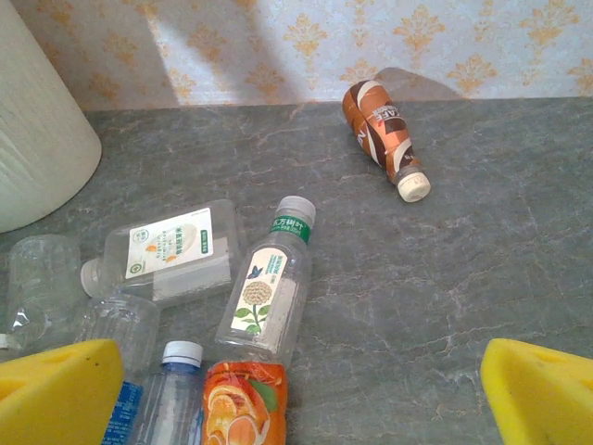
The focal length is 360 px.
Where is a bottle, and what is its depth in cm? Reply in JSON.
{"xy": [373, 118], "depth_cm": 41.8}
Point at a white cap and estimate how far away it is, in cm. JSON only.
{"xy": [414, 185], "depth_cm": 38.2}
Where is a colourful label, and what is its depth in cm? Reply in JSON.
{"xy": [269, 261], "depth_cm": 31.6}
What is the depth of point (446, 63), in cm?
46.8
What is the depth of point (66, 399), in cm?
7.3
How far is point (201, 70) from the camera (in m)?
0.544
